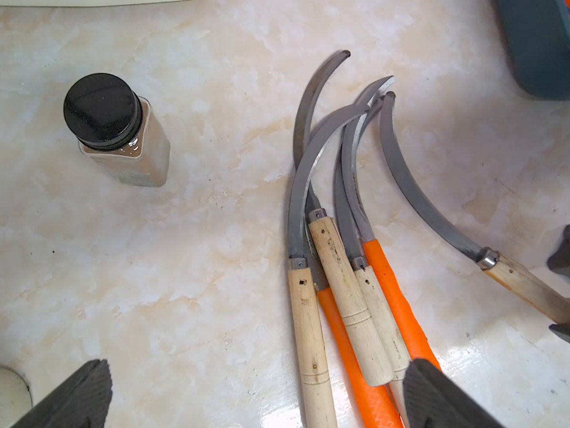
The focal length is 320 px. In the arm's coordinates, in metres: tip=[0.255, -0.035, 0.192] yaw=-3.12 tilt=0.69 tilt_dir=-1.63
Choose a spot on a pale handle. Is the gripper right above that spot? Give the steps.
Pale handle: pixel (304, 309)
Where the gripper would land: (240, 312)
Gap right in the image: about 0.052 m
Gap up in the image: about 0.004 m
Image right, in the arm's axes = (cos(yaw), sin(yaw)) = (cos(-3.12), sin(-3.12)) = (-1.000, -0.022)
Image up, in the arm's axes = (-sin(yaw), cos(yaw)) = (0.022, -1.000)
Move = gap right * image right + gap up * image up = 0.052 * (-1.000, -0.022) + 0.004 * (0.022, -1.000) = (-0.052, -0.005) m
New position = tip + move = (0.255, -0.035) + (-0.052, -0.005) = (0.203, -0.040) m
Length of the move = sqrt((-0.052)^2 + (-0.005)^2) = 0.052 m
Lined up (within 0.02 m)? 0.052 >= 0.02, so no
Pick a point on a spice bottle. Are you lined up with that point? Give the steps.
Spice bottle: pixel (110, 119)
Where the gripper would land: (240, 312)
Gap right in the image: about -0.080 m
Gap up in the image: about 0.113 m
Image right, in the arm's axes = (cos(yaw), sin(yaw)) = (cos(-3.12), sin(-3.12)) = (-1.000, -0.022)
Image up, in the arm's axes = (-sin(yaw), cos(yaw)) = (0.022, -1.000)
Move = gap right * image right + gap up * image up = -0.080 * (-1.000, -0.022) + 0.113 * (0.022, -1.000) = (0.082, -0.111) m
New position = tip + move = (0.255, -0.035) + (0.082, -0.111) = (0.337, -0.146) m
Length of the move = sqrt(0.082^2 + (-0.111)^2) = 0.138 m
Lined up (within 0.02 m)? 0.138 >= 0.02, so no
